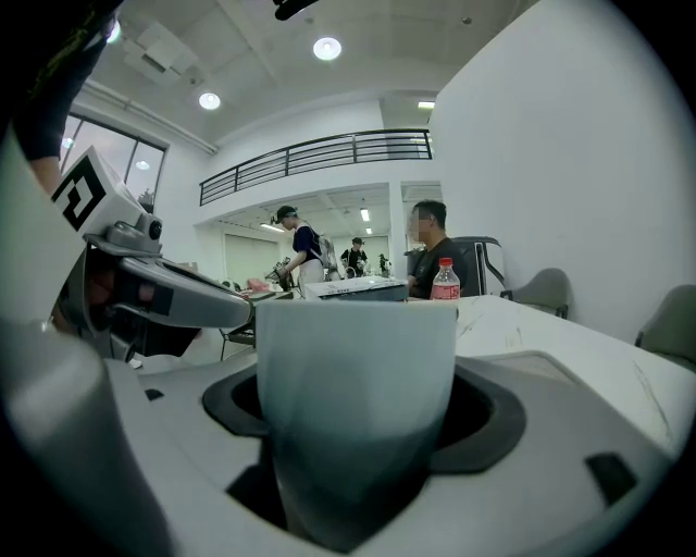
> From the viewpoint of this shot, is the spot at [470, 281] under 8 feet away?
yes
> What depth does the camera see the spot at [375, 155] at? (in feet)
9.6 feet
> Depth check: which is nearer the camera, the spot at [287, 242] or the spot at [411, 140]?
the spot at [411, 140]
> Hey, which is nearer the camera, the spot at [320, 205] or the spot at [317, 166]?
the spot at [317, 166]
